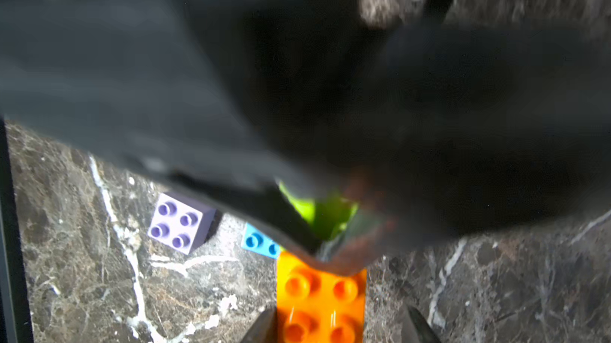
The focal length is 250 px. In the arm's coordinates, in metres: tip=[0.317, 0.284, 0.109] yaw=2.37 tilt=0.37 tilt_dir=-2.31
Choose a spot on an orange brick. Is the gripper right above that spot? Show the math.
Orange brick: pixel (320, 300)
Going straight down, the gripper lands at: (336, 320)
Error right in the image ≈ -0.006 m
Error up in the image ≈ 0.010 m
Image right, in the arm's axes = (cos(yaw), sin(yaw)) = (cos(2.37), sin(2.37)) = (-0.717, 0.697)
Image up, in the arm's axes = (-sin(yaw), cos(yaw)) = (-0.697, -0.717)
Move = error right · image right + error up · image up = -0.006 · (-0.717, 0.697) + 0.010 · (-0.697, -0.717) = (-0.003, -0.011) m
Goal = tip + move = (0.317, 0.284) + (-0.003, -0.011) = (0.314, 0.273) m
Length of the move = √((-0.003)² + (-0.011)²) = 0.011 m
Lined up (within 0.02 m)? 0.011 < 0.02, so yes
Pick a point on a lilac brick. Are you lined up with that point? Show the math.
Lilac brick: pixel (182, 218)
Going straight down, the gripper lands at: (336, 320)
Error right in the image ≈ -0.107 m
Error up in the image ≈ 0.015 m
Image right, in the arm's axes = (cos(yaw), sin(yaw)) = (cos(2.37), sin(2.37)) = (-0.717, 0.697)
Image up, in the arm's axes = (-sin(yaw), cos(yaw)) = (-0.697, -0.717)
Move = error right · image right + error up · image up = -0.107 · (-0.717, 0.697) + 0.015 · (-0.697, -0.717) = (0.066, -0.085) m
Goal = tip + move = (0.317, 0.284) + (0.066, -0.085) = (0.383, 0.199) m
Length of the move = √(0.066² + (-0.085)²) = 0.108 m
Lined up (within 0.02 m)? 0.108 ≥ 0.02, so no
